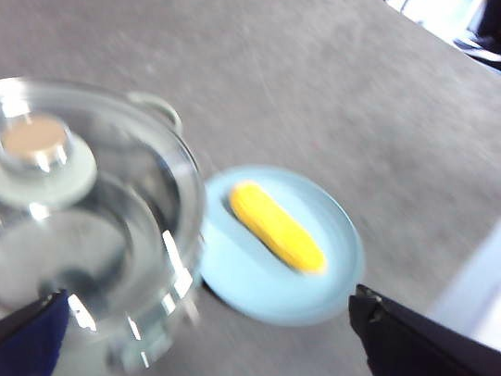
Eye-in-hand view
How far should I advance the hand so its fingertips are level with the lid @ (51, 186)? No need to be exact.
about 16cm
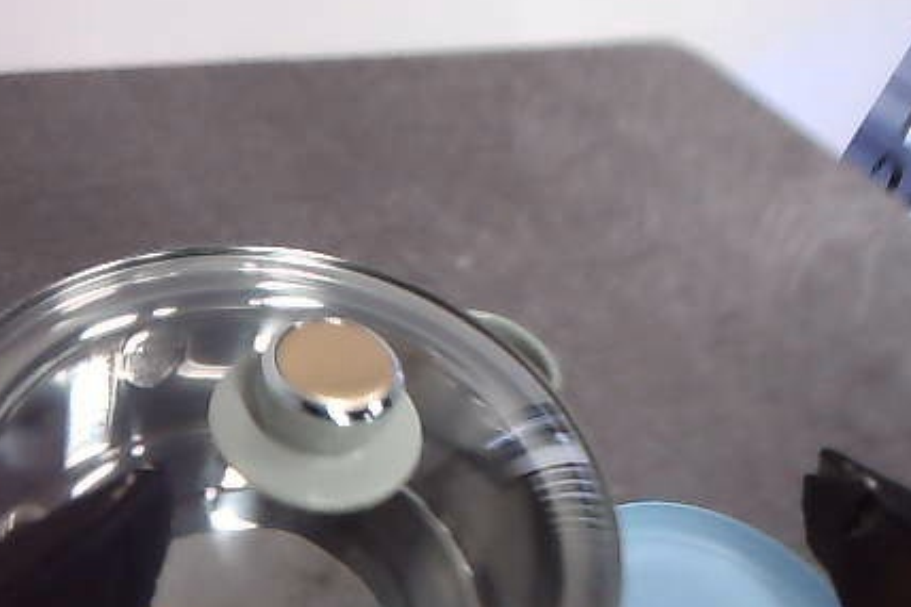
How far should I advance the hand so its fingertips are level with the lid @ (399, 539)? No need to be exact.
about 27cm
